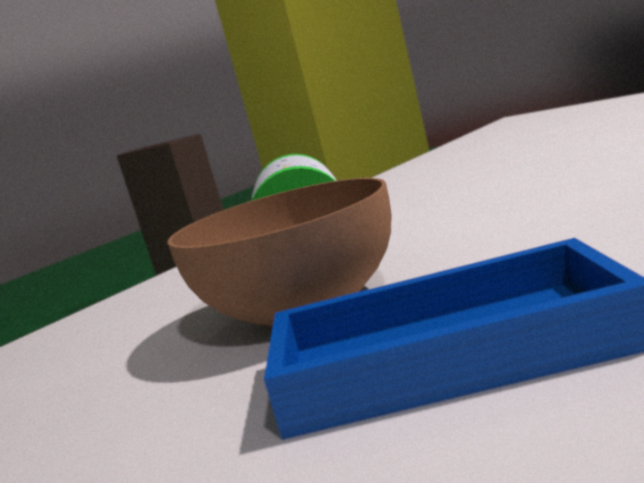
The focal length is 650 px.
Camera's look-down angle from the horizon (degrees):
13°
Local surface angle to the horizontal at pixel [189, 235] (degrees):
89°
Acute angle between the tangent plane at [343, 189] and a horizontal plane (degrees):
89°
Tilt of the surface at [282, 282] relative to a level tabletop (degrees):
72°
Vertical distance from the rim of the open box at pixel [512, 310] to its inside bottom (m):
0.017 m
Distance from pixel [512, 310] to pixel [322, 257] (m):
0.095 m
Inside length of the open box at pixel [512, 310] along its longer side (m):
0.118 m
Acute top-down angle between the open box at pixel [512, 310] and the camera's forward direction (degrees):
87°
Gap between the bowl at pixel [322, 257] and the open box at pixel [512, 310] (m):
0.013 m
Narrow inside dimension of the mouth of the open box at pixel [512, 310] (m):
0.054 m
